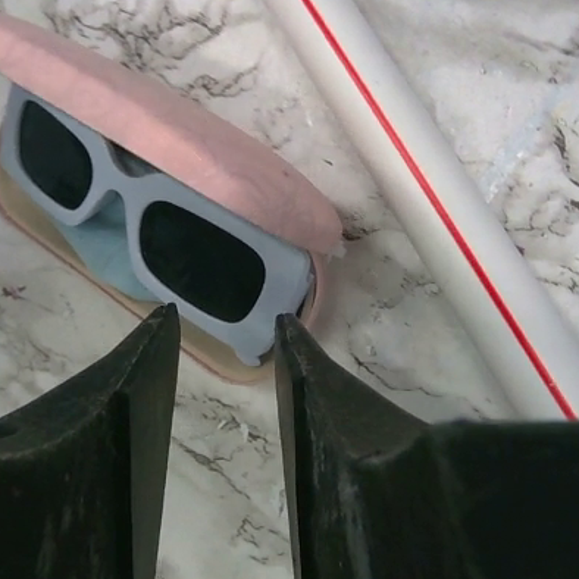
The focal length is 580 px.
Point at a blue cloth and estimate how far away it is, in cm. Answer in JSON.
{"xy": [100, 241], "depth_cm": 22.2}
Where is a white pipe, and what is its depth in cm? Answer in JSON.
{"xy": [541, 365], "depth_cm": 15.3}
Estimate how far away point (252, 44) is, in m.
0.223
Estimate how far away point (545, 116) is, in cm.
18.1
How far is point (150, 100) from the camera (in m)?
0.155
